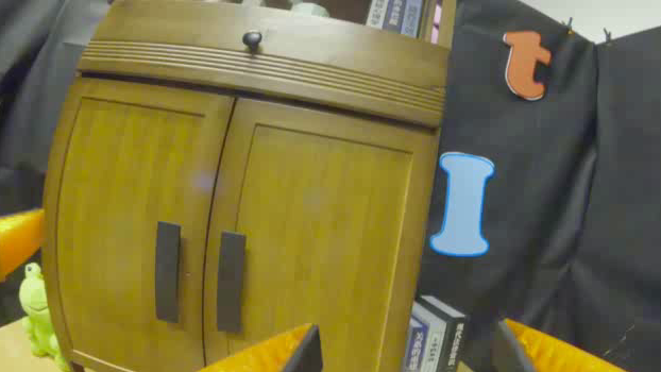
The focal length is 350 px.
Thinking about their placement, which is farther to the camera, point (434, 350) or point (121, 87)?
point (434, 350)

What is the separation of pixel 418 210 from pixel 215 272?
11.12 inches

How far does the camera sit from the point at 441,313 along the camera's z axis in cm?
59.3

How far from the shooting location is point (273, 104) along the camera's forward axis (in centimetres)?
42.5

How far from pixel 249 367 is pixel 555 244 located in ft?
3.409

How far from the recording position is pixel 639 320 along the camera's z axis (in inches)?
22.65

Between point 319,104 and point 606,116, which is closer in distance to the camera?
point 319,104

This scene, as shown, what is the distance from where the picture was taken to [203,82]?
41.1cm

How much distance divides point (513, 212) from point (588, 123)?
48.2cm

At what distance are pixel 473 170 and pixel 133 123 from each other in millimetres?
806

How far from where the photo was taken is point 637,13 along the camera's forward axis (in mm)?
853

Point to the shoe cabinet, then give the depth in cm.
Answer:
(256, 157), 42.2 cm

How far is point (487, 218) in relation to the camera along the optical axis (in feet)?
2.814

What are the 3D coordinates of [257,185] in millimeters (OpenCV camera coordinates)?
(-92, -1, 420)

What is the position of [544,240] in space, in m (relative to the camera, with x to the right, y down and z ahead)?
(0.641, 0.194, 0.871)

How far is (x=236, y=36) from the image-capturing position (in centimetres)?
41.9

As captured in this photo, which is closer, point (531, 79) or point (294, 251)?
point (294, 251)

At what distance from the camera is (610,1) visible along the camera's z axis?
1018mm
